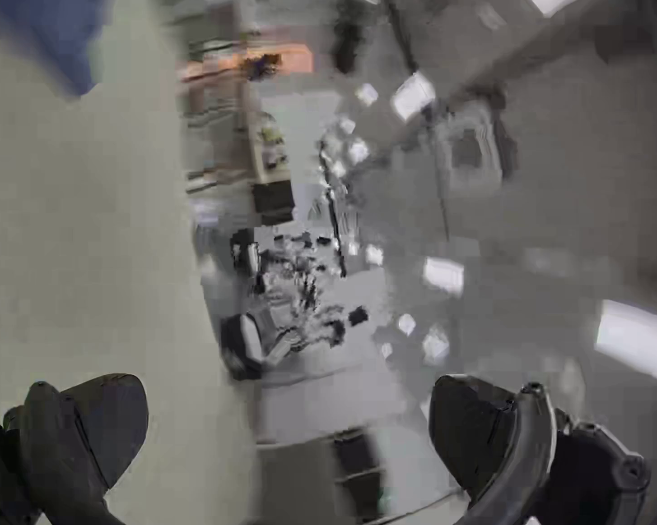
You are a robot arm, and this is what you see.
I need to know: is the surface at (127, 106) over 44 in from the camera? no
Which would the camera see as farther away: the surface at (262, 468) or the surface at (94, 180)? The surface at (262, 468) is the farther one.
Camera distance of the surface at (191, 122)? It's roughly 103.0 in from the lens.
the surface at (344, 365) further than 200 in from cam no
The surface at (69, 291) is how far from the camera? 10.3 in from the camera.
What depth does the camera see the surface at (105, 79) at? 13.9 in, roughly.
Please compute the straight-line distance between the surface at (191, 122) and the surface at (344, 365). 150.4 in or so.
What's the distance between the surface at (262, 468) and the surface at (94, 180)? It comes to 46.3 in.
